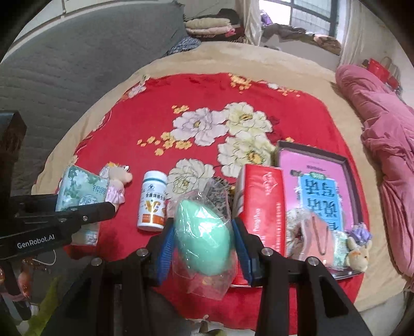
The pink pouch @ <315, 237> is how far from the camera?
19.5cm
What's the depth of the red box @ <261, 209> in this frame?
20.2cm
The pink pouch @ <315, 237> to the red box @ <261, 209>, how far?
11.1cm
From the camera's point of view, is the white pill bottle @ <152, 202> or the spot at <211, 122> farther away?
the spot at <211, 122>
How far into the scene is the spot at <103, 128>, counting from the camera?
46.1cm
